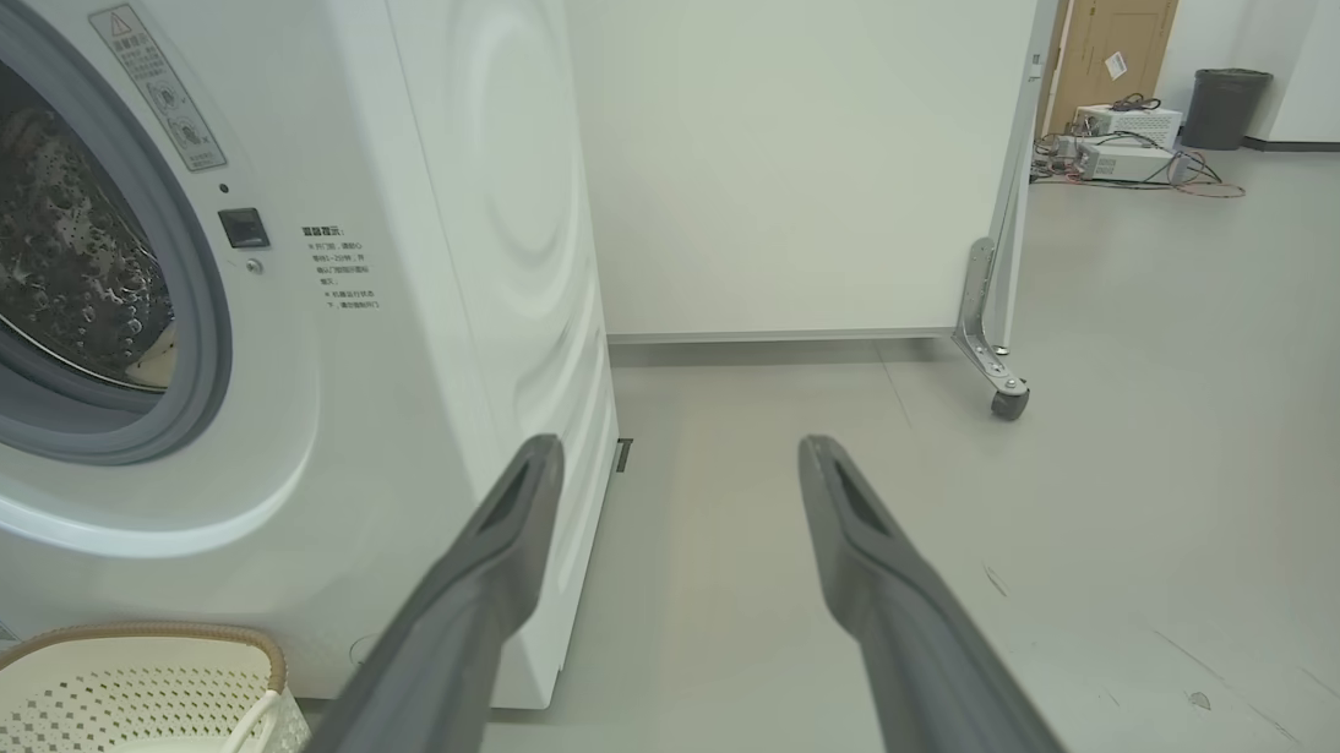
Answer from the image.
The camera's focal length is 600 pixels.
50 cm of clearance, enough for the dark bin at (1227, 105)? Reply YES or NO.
YES
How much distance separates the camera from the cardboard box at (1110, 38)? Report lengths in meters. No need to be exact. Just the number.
2.32
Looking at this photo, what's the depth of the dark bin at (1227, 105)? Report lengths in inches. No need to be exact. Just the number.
86
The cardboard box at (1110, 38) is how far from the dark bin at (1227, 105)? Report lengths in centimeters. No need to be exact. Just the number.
51
